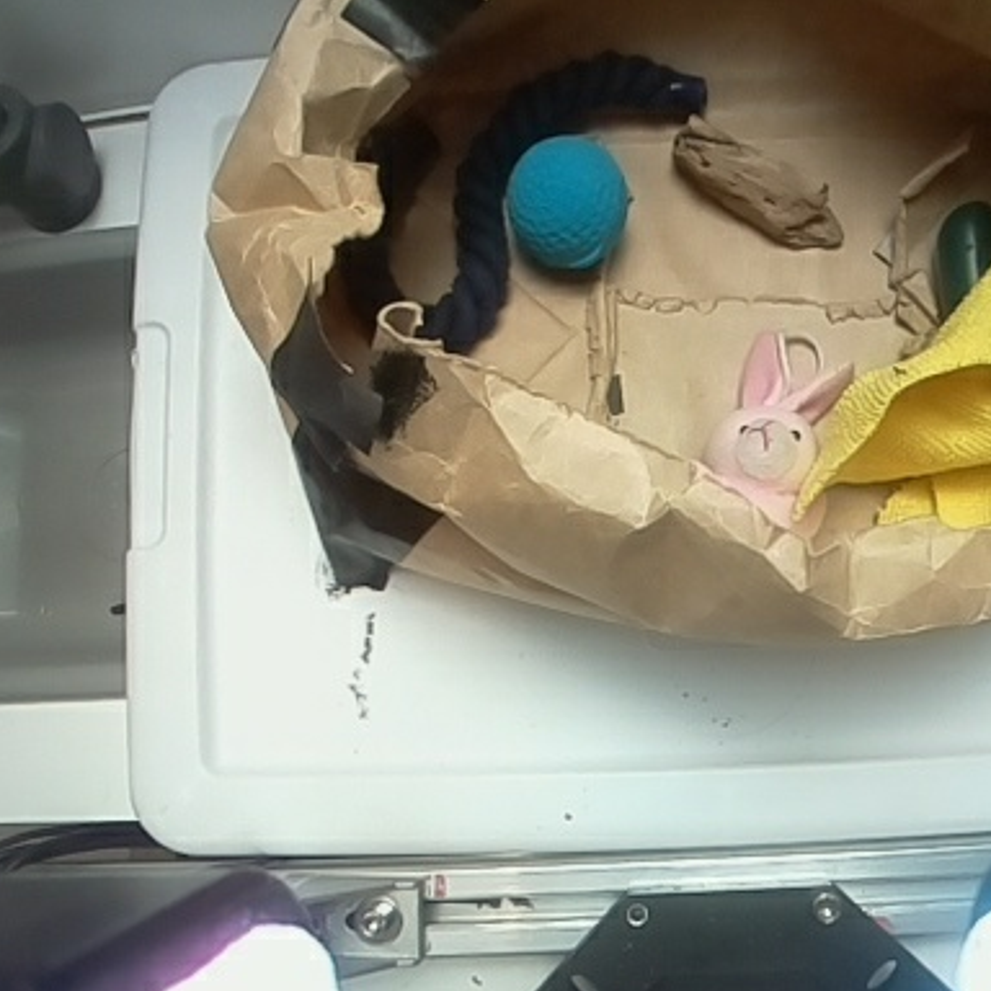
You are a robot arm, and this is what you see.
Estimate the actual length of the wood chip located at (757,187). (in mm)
69 millimeters

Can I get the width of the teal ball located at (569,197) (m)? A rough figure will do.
0.04 meters

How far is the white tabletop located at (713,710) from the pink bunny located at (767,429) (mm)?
96 millimeters

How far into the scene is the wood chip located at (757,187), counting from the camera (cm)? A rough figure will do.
29 centimeters

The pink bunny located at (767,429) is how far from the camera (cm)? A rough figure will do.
26 centimeters

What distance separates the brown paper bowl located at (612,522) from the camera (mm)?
182 millimeters

